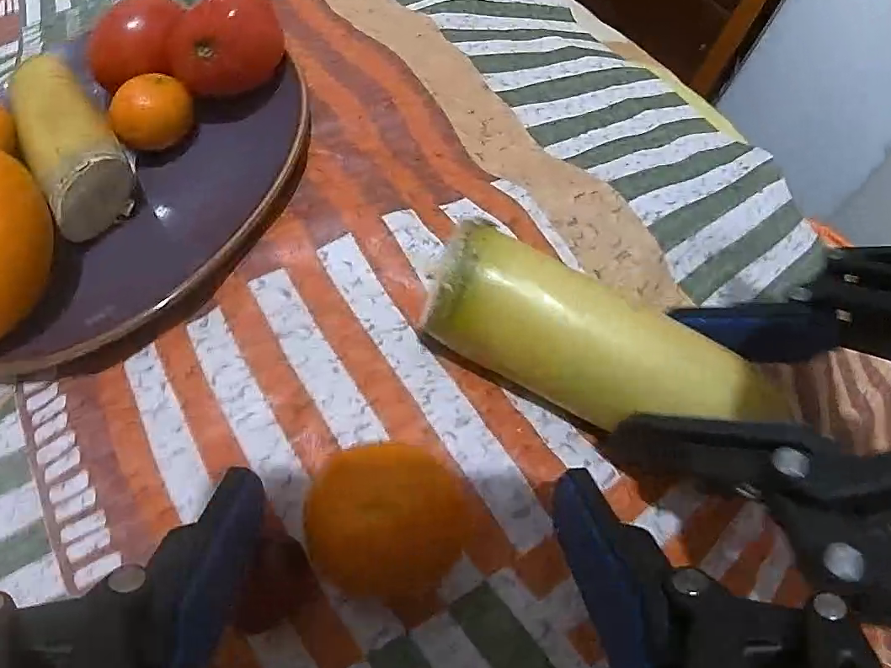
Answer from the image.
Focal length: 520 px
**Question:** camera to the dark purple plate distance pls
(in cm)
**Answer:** approximately 16.5 cm

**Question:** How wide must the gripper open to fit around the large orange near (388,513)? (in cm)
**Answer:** approximately 3.5 cm

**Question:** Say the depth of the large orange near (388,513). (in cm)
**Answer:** approximately 10.2 cm

